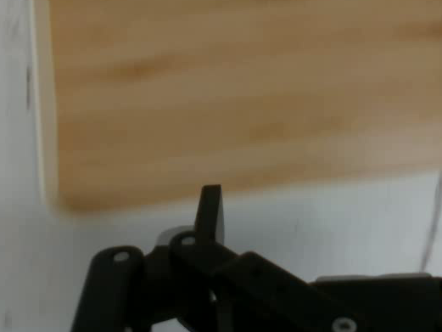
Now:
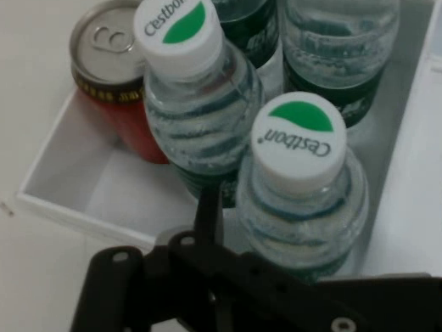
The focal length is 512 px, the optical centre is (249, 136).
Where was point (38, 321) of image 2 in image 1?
out of view
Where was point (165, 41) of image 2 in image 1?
out of view
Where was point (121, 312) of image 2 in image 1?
on the gripper
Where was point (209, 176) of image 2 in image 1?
out of view
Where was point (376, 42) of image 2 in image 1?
out of view
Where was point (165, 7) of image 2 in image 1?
out of view
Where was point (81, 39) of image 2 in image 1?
out of view
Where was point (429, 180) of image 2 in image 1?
out of view
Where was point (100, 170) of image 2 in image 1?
out of view
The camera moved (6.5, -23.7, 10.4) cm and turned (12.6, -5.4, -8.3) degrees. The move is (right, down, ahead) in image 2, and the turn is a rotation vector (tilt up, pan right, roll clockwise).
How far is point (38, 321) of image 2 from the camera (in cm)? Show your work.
Match in image 1: out of view, so can't triangulate
Estimated depth: about 33.0 cm
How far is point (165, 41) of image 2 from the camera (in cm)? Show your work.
Match in image 1: out of view, so can't triangulate
Estimated depth: about 18.9 cm
